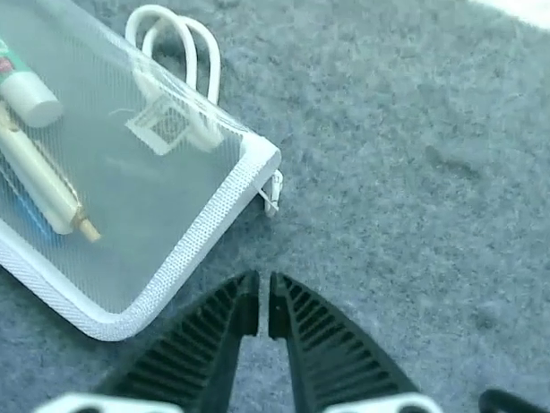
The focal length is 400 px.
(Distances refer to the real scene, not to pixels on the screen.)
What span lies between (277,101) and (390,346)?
0.147 m

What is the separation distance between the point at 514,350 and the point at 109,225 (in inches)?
8.81

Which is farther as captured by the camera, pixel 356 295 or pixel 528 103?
pixel 528 103

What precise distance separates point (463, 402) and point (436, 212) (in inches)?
3.90

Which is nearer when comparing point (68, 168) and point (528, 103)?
point (68, 168)

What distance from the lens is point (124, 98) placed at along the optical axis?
22.7 centimetres

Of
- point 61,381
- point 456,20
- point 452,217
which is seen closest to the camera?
point 61,381

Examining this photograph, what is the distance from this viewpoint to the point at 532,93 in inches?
9.49

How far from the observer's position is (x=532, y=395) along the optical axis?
207 millimetres

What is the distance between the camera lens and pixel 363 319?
21.1 cm

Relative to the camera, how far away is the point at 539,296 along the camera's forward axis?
218 millimetres

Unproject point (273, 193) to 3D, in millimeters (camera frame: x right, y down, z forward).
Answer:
(-1, -7, 219)

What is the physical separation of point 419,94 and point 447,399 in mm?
168

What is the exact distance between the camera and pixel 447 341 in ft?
0.691

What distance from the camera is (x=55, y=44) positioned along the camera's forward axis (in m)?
0.232

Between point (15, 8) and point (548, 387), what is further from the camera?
point (15, 8)

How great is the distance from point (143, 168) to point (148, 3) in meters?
0.101

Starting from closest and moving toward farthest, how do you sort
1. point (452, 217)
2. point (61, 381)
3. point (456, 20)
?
point (61, 381) → point (452, 217) → point (456, 20)

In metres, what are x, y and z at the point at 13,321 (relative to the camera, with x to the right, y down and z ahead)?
(-0.130, 0.057, 0.205)

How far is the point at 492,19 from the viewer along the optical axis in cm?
24.9

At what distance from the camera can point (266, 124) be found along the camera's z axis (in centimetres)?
22.8

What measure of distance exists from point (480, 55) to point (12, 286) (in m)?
0.293

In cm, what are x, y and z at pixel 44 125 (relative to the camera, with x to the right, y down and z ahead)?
(-12.4, -4.3, 22.2)
